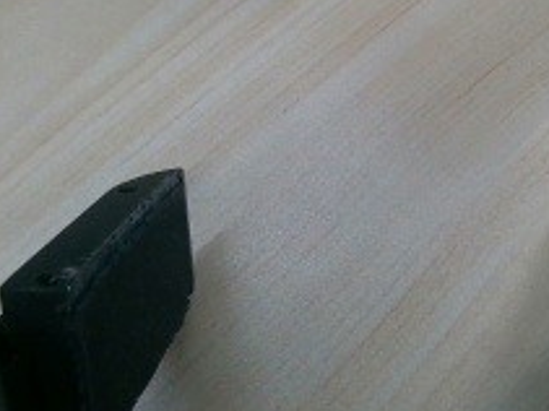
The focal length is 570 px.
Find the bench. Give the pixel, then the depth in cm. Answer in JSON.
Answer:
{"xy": [331, 48], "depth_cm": 12.6}

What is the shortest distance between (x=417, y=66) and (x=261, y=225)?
0.050 metres

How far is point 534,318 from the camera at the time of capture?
96mm

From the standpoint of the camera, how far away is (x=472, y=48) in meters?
0.121

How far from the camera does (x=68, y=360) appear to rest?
0.216ft

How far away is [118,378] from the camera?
0.074m

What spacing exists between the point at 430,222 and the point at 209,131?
50 mm

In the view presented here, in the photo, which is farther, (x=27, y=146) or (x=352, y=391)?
(x=27, y=146)

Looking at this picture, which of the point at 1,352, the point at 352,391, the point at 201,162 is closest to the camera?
the point at 1,352

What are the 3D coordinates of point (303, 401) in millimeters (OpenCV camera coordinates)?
(5, 33, 96)

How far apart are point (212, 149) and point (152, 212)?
0.131 feet

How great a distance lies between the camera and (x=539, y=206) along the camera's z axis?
0.340 ft

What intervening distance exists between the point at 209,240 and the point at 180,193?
0.022m

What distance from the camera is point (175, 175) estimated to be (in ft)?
0.298

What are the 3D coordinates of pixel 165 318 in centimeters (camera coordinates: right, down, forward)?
(-1.5, 1.6, 8.6)

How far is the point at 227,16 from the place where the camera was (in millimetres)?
133

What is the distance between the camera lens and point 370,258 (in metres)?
0.105
